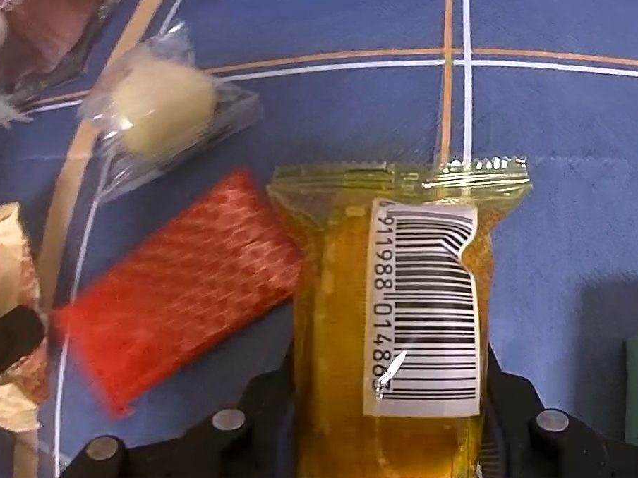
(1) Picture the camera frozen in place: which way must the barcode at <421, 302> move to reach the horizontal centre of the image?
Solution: left
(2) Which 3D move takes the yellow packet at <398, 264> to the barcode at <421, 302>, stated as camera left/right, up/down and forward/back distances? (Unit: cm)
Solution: right 0.5, down 0.8, back 0.3
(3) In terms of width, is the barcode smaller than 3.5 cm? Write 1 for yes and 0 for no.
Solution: 1
